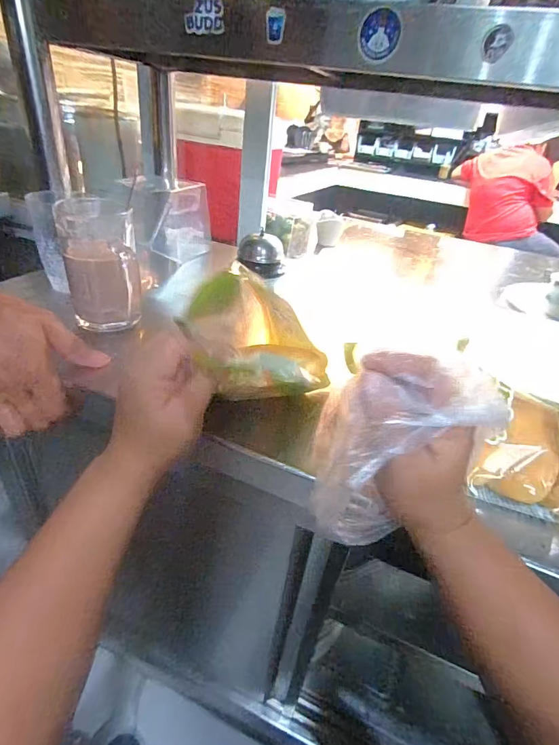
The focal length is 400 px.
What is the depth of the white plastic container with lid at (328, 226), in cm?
106.5
